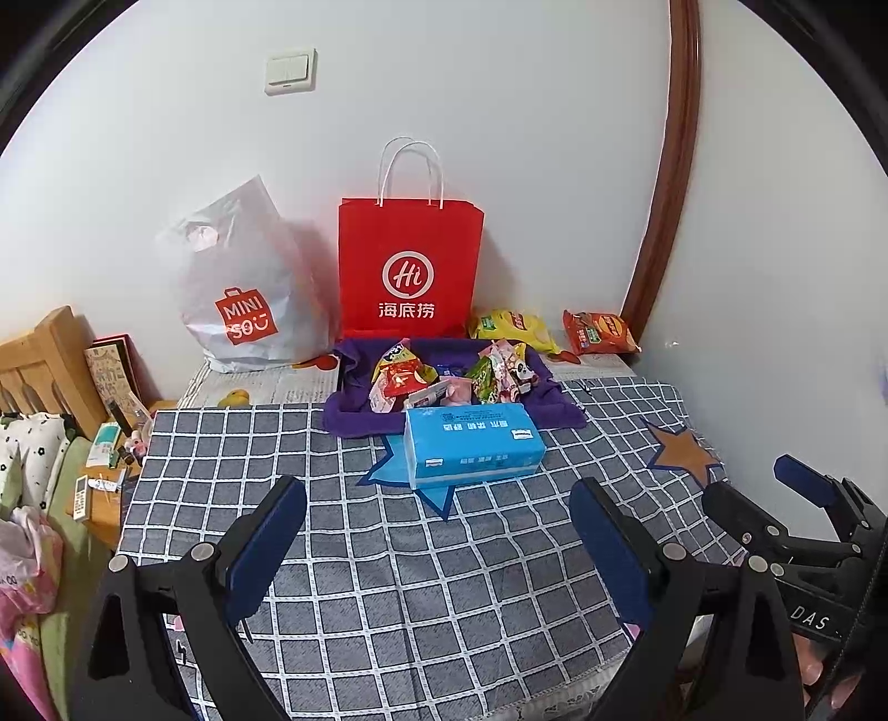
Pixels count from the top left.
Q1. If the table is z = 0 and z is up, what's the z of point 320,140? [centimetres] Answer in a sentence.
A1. Its height is 38.2 centimeters.

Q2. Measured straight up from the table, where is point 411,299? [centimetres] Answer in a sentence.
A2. It's 10.3 centimeters up.

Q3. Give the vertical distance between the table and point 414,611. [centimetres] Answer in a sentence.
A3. It's 0.0 centimeters up.

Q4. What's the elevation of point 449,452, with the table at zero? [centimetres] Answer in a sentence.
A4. Its height is 5.4 centimeters.

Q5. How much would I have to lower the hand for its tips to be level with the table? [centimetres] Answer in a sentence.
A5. The drop is 22.1 centimeters.

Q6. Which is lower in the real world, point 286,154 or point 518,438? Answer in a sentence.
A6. Point 518,438 is lower.

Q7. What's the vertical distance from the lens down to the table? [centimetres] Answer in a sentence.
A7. It's 32.6 centimeters up.

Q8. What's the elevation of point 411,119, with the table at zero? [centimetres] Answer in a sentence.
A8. It's 42.2 centimeters up.

